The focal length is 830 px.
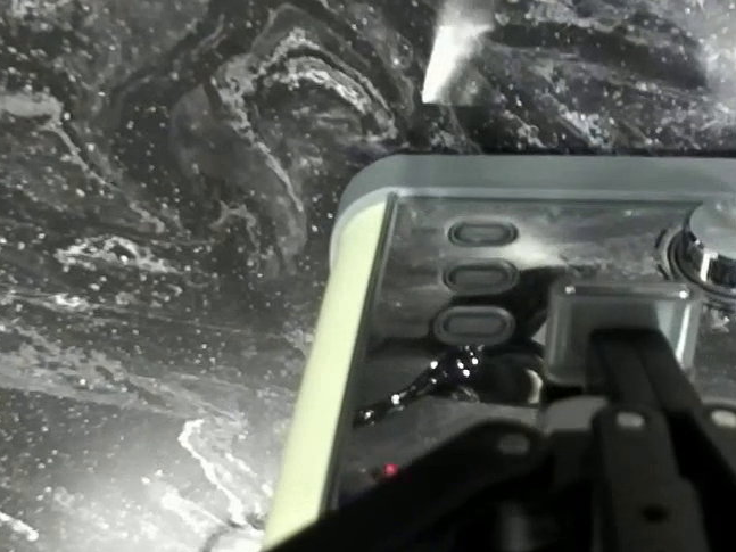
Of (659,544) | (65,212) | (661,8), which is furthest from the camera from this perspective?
(65,212)

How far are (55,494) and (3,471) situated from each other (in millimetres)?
24

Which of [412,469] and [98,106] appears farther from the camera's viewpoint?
[98,106]

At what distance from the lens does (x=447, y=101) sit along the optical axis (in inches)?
9.54

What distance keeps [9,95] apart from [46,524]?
235 millimetres

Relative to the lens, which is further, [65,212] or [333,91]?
[65,212]

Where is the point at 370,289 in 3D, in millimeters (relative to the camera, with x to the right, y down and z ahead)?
(1, 3, 204)

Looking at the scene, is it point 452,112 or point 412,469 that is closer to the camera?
point 412,469

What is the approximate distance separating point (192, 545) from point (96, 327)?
0.14m

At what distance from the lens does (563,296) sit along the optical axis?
0.563ft

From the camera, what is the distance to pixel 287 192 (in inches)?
10.68

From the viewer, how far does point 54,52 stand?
25.4cm

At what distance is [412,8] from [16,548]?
1.139 feet

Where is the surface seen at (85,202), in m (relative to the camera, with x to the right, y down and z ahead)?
(-0.091, -0.024, 0.286)

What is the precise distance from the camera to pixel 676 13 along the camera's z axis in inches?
8.53

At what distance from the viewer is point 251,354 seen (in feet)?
1.05

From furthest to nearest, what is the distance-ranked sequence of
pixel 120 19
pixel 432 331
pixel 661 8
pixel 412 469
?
pixel 120 19
pixel 661 8
pixel 432 331
pixel 412 469

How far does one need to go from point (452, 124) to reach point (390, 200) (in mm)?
34

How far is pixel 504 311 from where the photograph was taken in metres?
0.20

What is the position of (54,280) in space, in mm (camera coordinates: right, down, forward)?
(-109, 2, 311)

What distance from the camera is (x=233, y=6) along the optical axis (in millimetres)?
235

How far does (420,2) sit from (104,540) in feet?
1.03

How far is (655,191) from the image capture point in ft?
0.72
